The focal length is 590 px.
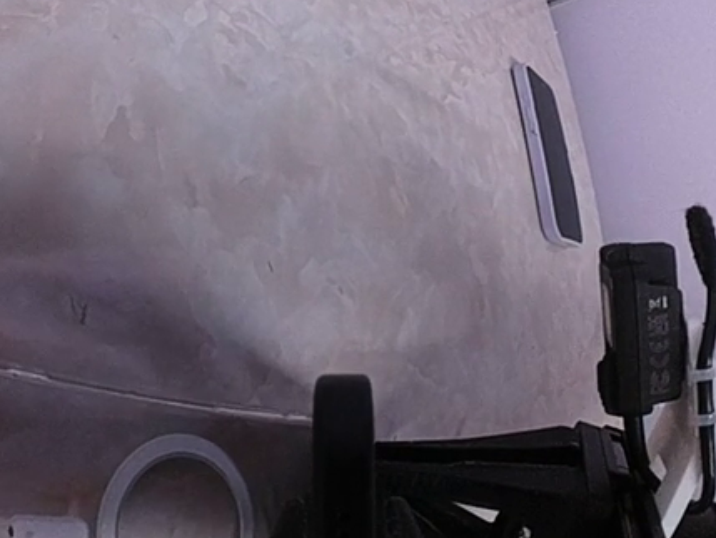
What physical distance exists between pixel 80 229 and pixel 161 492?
7.7 cm

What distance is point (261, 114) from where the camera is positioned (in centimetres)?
21.3

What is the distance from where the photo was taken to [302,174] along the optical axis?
226 millimetres

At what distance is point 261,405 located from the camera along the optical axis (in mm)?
189

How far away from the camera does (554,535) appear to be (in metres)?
0.165

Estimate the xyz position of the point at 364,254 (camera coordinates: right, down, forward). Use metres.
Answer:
(0.003, -0.006, 0.249)

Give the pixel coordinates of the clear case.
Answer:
[2,470]

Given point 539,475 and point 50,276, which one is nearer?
point 50,276

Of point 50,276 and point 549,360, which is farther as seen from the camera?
point 549,360

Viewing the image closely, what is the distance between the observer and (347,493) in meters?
0.078

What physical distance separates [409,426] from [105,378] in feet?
0.470

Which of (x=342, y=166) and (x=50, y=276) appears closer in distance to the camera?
(x=50, y=276)

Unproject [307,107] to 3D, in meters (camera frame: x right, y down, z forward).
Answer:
(-0.020, -0.066, 0.236)

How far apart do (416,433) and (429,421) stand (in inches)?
0.47

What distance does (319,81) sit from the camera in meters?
0.246

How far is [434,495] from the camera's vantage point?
7.53 inches

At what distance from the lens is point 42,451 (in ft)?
0.420

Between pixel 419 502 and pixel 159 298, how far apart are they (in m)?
0.112
